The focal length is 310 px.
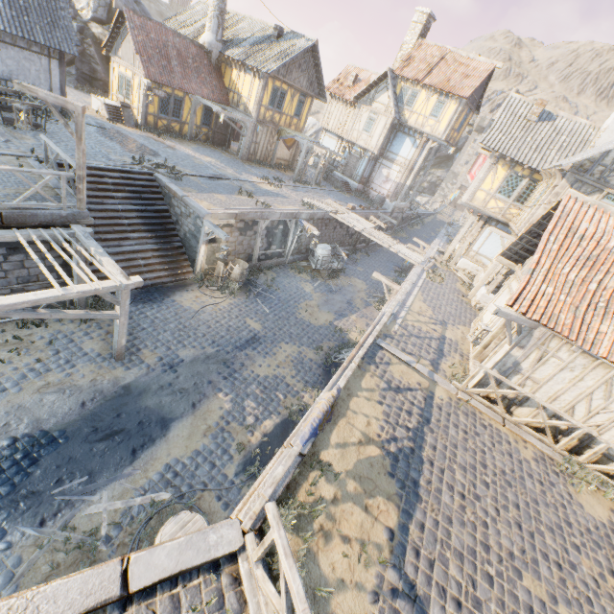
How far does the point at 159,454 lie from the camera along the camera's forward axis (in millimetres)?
8000

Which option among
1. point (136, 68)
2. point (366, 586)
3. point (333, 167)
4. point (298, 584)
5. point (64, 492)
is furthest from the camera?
point (333, 167)

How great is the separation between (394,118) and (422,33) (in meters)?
7.59

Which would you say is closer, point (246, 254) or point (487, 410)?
point (487, 410)

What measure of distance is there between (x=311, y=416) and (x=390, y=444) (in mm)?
2688

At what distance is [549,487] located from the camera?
757 centimetres

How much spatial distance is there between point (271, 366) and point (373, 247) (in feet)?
68.4

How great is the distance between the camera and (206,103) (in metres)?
20.6

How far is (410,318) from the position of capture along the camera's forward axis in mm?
12305

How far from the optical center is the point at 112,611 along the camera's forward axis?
342 centimetres

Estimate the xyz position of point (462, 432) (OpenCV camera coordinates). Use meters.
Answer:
(4.07, 3.27, 8.02)

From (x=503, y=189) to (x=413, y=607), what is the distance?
2016 centimetres

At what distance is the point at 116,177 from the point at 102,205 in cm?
167

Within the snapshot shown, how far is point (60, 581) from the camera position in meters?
3.37

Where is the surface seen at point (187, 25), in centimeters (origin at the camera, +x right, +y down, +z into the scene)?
(-955, -2251, 2455)

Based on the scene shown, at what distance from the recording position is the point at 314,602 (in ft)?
13.6

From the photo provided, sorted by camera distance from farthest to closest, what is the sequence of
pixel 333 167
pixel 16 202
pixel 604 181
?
pixel 333 167 > pixel 604 181 > pixel 16 202

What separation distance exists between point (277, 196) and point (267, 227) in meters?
3.59

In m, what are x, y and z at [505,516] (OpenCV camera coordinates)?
(4.13, 4.37, 6.40)

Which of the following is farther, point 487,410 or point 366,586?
point 487,410

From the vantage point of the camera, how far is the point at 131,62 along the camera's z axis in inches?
749

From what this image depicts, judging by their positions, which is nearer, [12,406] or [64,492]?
[64,492]

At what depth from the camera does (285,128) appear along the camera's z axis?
80.0 feet
